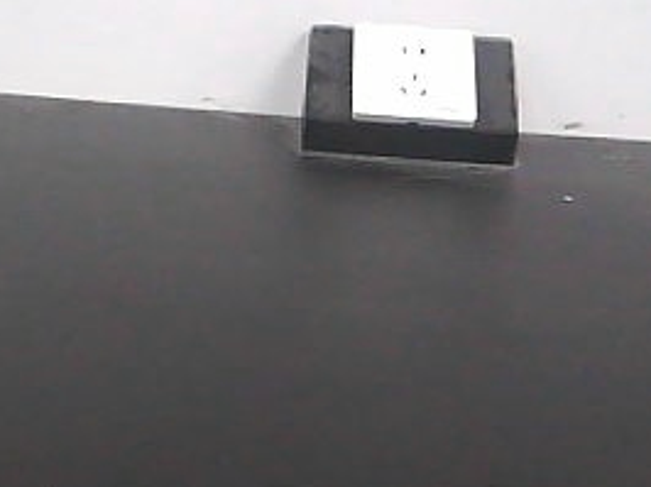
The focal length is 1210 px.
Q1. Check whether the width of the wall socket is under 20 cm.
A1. yes

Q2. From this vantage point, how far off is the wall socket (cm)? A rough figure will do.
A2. 82

